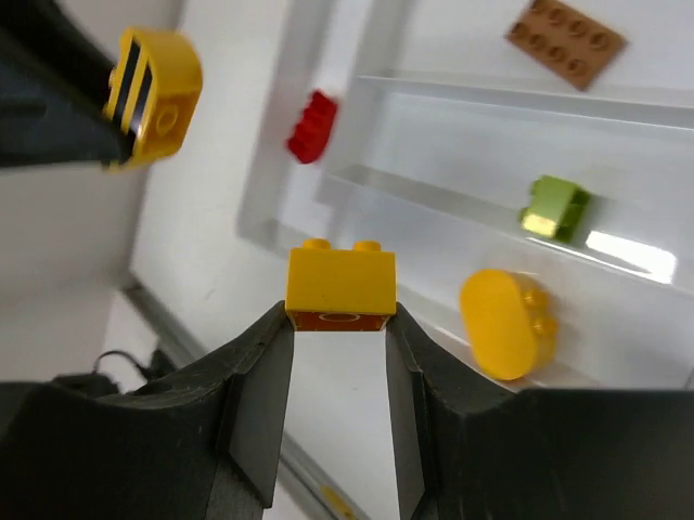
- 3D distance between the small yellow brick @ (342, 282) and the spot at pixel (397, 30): 29.1 centimetres
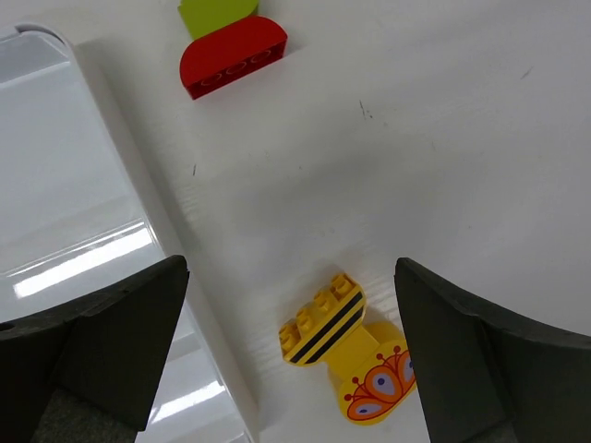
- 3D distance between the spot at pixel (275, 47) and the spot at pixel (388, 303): 18.1 centimetres
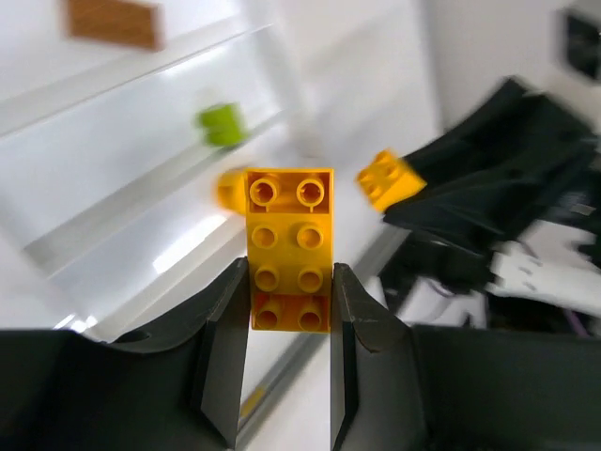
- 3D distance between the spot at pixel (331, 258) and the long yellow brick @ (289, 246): 1.6 centimetres
